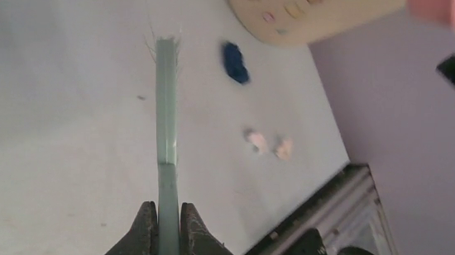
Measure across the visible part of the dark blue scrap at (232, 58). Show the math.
True span ≈ 6.1 cm
Opposite edges: (227, 43), (241, 84)
Apparent span = sqrt((241 - 227)^2 + (84 - 43)^2) = 43 px
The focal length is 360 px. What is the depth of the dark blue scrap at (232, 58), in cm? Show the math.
Depth = focal length * true span / apparent span = 360 * 6.1 / 43 = 51.1 cm
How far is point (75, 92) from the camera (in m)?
0.38
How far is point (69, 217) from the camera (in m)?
0.36
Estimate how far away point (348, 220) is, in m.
0.64
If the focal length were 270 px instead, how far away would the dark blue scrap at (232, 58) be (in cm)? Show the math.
Depth = focal length * true span / apparent span = 270 * 6.1 / 43 = 38.3 cm
